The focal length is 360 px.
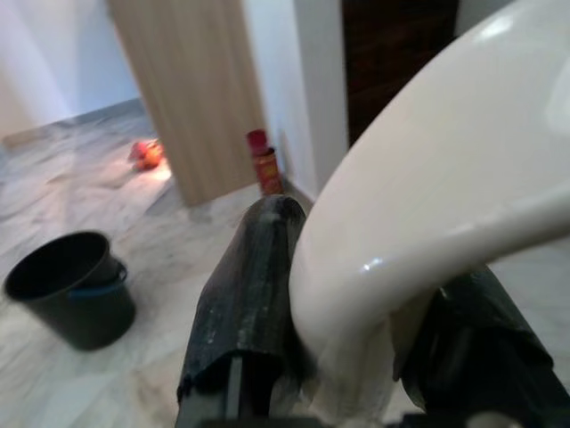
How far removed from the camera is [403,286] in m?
0.068

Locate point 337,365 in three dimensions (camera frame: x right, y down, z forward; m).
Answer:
(0.010, 0.028, 0.065)

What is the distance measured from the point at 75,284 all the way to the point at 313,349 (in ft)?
3.263

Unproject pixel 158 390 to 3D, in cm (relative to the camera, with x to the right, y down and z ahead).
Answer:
(-32.9, 46.3, 94.2)

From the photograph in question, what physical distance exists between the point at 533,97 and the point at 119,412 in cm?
110.1

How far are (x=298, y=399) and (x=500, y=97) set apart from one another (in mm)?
67

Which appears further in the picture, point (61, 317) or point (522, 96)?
point (61, 317)

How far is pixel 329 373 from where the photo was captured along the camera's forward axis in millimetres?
67

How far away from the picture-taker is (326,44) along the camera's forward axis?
99.0 cm

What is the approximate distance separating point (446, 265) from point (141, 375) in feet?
3.590

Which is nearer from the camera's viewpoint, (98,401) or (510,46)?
(510,46)

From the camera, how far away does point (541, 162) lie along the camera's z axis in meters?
0.055

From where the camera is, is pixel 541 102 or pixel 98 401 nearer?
pixel 541 102

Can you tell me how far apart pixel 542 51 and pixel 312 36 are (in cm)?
101.1

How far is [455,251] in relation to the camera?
6.2 cm

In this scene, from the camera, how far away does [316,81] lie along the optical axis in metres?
1.036

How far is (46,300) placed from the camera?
0.879 meters

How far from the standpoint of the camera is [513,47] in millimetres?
62

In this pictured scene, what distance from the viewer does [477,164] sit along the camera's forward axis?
2.42 inches

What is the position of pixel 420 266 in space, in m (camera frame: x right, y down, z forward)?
(0.024, 0.010, 0.065)
